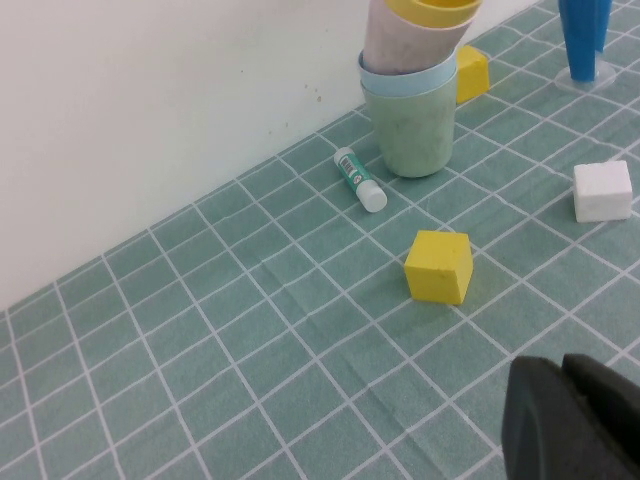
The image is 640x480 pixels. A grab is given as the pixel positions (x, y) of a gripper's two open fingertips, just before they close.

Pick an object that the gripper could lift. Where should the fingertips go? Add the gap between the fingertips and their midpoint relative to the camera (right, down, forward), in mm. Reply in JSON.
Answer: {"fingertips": [[403, 273], [484, 282]], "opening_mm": 58, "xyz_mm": [84, 22, 423]}

